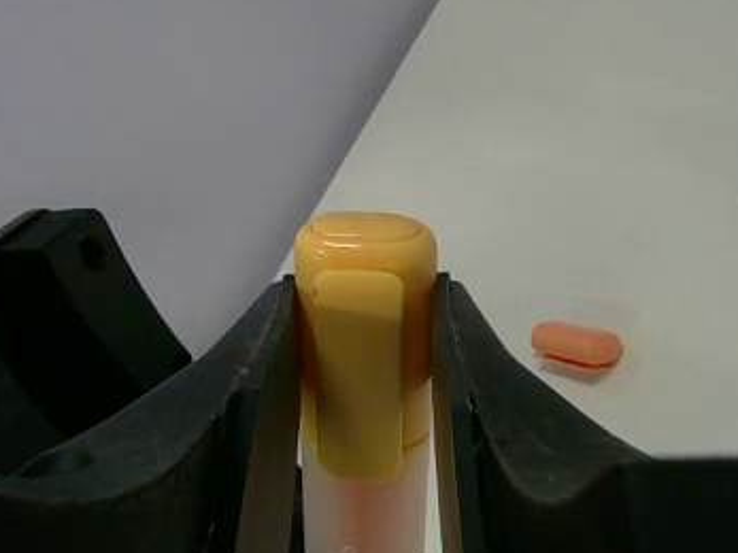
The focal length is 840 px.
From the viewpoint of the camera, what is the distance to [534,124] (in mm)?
493

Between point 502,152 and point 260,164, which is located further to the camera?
point 260,164

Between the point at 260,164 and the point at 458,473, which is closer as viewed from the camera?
the point at 458,473

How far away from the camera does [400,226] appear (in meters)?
0.139

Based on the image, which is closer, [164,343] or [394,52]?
[164,343]

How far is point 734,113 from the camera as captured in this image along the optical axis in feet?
1.244

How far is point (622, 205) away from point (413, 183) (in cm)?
18.5

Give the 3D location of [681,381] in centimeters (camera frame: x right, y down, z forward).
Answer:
(12.8, 4.3, 34.5)

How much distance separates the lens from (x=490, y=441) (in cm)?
8.2

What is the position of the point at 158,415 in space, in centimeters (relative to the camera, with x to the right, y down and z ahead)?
(-2.2, 1.5, 9.2)

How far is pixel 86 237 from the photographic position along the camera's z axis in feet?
0.597

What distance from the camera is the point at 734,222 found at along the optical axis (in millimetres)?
357

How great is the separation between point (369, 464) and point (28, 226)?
88 mm

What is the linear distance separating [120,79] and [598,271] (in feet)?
1.334

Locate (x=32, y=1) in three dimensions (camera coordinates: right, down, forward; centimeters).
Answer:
(-24.1, -19.7, 59.3)

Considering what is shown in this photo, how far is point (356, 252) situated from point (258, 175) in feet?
1.923

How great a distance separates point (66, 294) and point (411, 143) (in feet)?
1.454

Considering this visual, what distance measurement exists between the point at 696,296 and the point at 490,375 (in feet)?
0.928

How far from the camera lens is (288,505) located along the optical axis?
118mm

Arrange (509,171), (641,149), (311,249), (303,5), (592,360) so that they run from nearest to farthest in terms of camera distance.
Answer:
(311,249)
(592,360)
(641,149)
(509,171)
(303,5)

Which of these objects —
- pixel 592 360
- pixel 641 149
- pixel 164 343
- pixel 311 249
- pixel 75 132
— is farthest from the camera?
pixel 75 132

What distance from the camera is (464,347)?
0.368ft

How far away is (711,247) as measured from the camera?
1.180 feet
